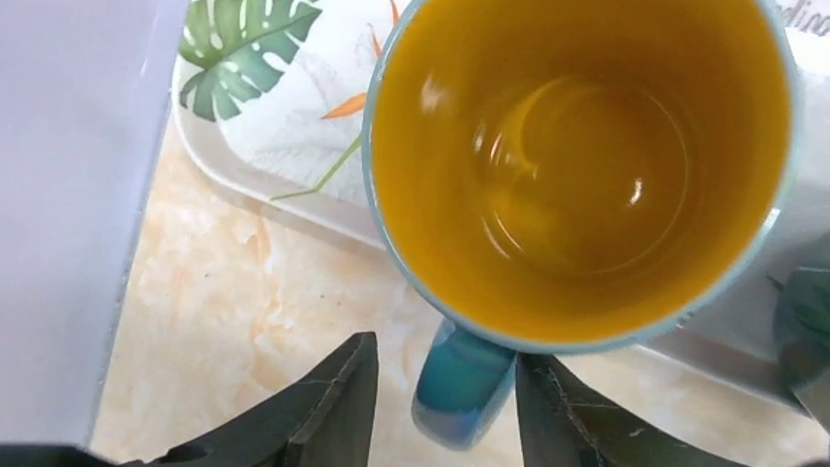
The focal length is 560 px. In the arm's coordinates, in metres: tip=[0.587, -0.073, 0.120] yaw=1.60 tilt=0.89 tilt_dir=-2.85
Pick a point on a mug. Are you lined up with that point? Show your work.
Mug: pixel (583, 107)
Going straight down, the gripper lands at: (443, 353)
Gap right in the image ≈ 0.034 m
Gap up in the image ≈ 0.068 m
Image right, in the arm's axes = (cos(yaw), sin(yaw)) = (cos(1.60), sin(1.60)) = (-0.029, 1.000)
Image up, in the arm's axes = (-sin(yaw), cos(yaw)) = (-1.000, -0.029)
Move = gap right × image right + gap up × image up = 0.034 × (-0.029, 1.000) + 0.068 × (-1.000, -0.029) = (-0.069, 0.032) m
Target = tip + move = (0.587, -0.073) + (-0.069, 0.032) = (0.518, -0.041) m
Distance to move = √((-0.069)² + 0.032²) = 0.076 m
Lined up (within 0.02 m)? 0.076 ≥ 0.02, so no
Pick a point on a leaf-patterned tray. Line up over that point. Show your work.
Leaf-patterned tray: pixel (293, 13)
Going straight down, the gripper lands at: (443, 353)
Gap right in the image ≈ -0.095 m
Gap up in the image ≈ 0.137 m
Image right, in the arm's axes = (cos(yaw), sin(yaw)) = (cos(1.60), sin(1.60)) = (-0.029, 1.000)
Image up, in the arm's axes = (-sin(yaw), cos(yaw)) = (-1.000, -0.029)
Move = gap right × image right + gap up × image up = -0.095 × (-0.029, 1.000) + 0.137 × (-1.000, -0.029) = (-0.134, -0.099) m
Target = tip + move = (0.587, -0.073) + (-0.134, -0.099) = (0.453, -0.172) m
Distance to move = √((-0.134)² + (-0.099)²) = 0.167 m
Lined up before the move (within 0.02 m)? 0.167 ≥ 0.02, so no
